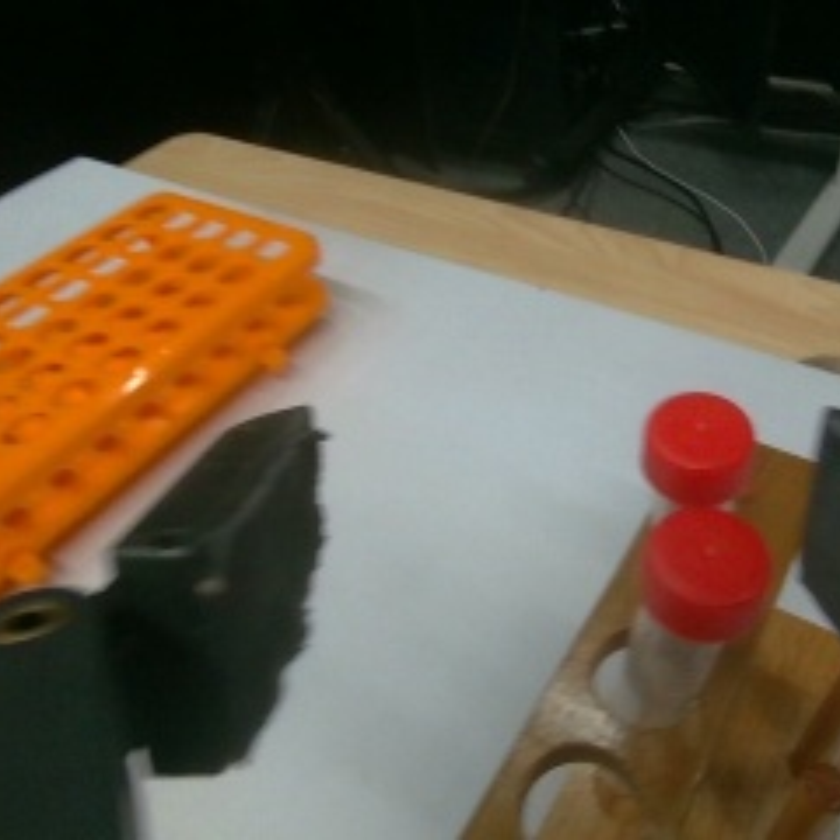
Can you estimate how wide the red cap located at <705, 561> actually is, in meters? 0.020
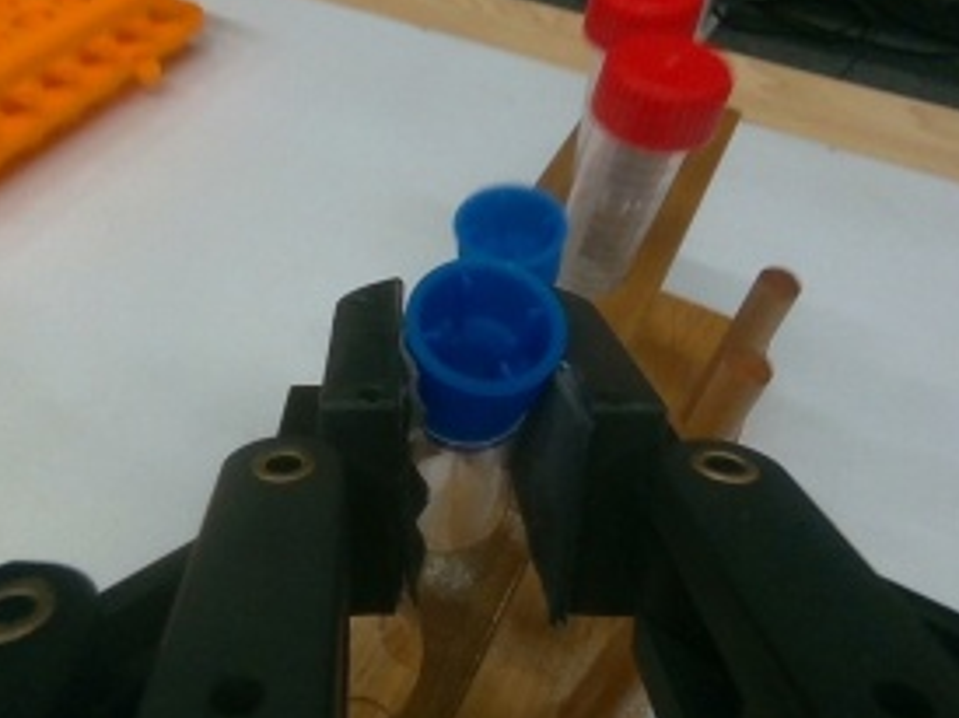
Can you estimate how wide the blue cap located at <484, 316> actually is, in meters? 0.016
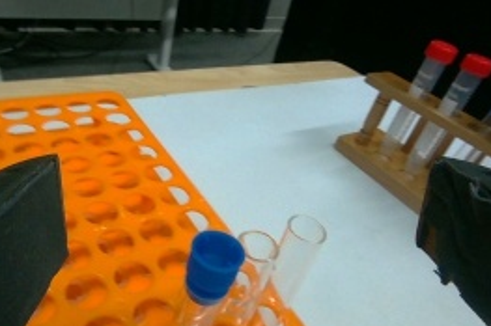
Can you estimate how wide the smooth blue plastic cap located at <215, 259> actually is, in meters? 0.014
